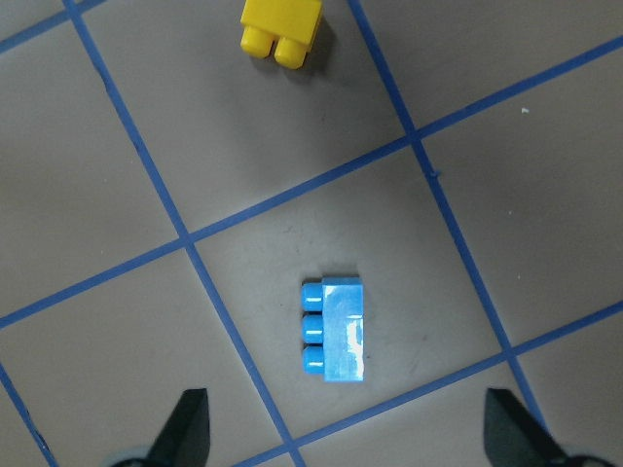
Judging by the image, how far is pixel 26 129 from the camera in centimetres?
42.9

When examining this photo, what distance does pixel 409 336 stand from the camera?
0.45 m

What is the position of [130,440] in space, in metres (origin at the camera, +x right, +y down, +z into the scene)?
(-0.189, 0.211, 0.464)

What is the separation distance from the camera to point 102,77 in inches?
16.63

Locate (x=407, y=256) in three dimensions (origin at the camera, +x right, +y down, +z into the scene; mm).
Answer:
(91, 20, 439)

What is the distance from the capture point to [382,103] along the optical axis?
1.386 feet

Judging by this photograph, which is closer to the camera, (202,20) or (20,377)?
(202,20)

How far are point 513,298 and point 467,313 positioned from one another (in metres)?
0.05

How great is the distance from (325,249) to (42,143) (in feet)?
0.95

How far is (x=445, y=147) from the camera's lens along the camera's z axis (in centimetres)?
42.6

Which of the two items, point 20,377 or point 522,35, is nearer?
point 522,35

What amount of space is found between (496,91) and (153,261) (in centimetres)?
36.5

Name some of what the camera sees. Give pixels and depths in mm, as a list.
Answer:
- blue block (336, 330): 416 mm
- yellow block (283, 23): 385 mm

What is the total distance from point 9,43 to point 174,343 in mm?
325

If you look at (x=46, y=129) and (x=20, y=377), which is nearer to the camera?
(x=46, y=129)

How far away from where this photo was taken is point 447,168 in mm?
429

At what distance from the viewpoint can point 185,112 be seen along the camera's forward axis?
426 millimetres

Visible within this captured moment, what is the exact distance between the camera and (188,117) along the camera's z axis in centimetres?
42.6
